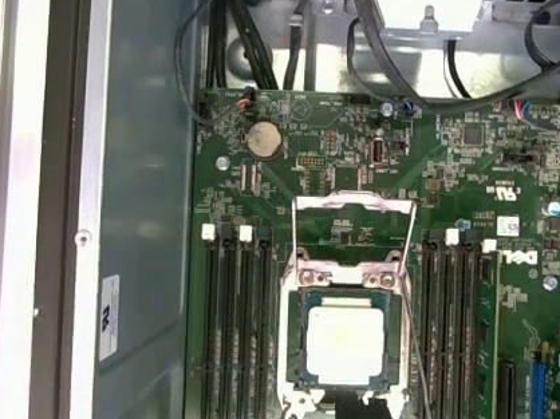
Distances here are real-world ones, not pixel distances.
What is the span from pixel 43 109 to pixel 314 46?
0.653 feet

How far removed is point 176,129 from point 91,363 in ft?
0.475

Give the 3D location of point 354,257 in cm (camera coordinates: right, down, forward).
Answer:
(4.4, 2.8, 30.7)

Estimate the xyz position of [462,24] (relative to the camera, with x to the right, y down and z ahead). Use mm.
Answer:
(80, -81, 227)

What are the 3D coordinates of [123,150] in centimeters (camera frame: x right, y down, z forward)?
(-5.5, -2.1, 19.5)

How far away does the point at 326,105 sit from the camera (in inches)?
12.28

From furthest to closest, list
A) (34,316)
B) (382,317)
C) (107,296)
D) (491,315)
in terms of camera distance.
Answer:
(382,317)
(491,315)
(107,296)
(34,316)

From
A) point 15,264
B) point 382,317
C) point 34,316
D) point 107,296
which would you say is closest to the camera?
point 34,316

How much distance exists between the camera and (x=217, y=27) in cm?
33.0

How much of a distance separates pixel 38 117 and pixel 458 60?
0.263 m

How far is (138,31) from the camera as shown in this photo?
0.676ft

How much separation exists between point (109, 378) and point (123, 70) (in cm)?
11.2

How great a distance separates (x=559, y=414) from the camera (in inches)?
10.57

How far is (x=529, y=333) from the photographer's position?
298mm

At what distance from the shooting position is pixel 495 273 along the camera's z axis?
0.894ft

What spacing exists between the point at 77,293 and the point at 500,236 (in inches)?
9.21

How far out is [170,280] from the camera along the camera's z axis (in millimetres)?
283

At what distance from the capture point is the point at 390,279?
0.300 m

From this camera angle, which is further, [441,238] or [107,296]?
[441,238]

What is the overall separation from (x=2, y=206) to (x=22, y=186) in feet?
0.057

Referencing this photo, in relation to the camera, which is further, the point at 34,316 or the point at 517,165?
the point at 517,165

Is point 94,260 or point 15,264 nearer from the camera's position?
point 94,260

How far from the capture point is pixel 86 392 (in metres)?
0.164
